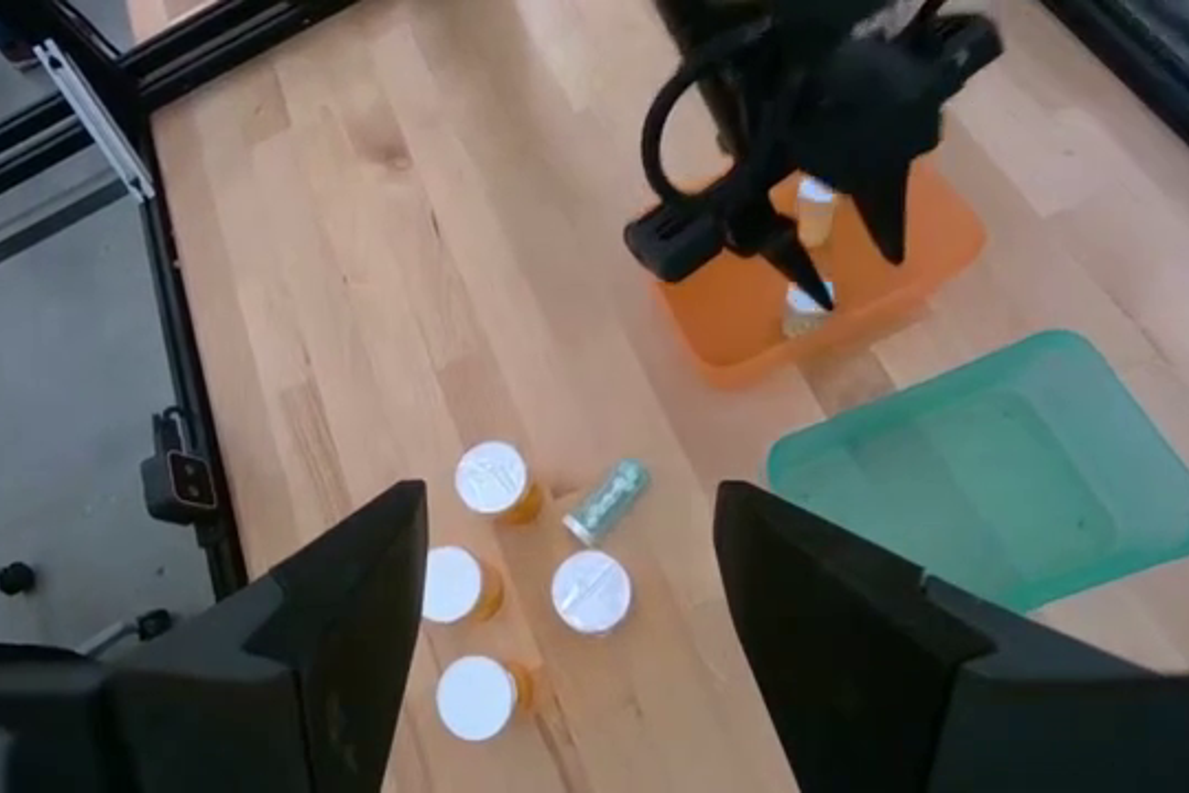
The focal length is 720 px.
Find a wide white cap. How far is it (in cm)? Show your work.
Position in the image: (478, 694)
Endpoints: (446, 669), (503, 725)
Size in the image = sqrt((503 - 446)**2 + (725 - 669)**2) = 80 px
Physical size ~ 4.4 cm
Distance from the camera = focal length * physical size / size in the image = 720 * 4.4 / 80 = 39.6 cm
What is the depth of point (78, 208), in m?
1.907
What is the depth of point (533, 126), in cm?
60.8
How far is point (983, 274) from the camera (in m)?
0.477
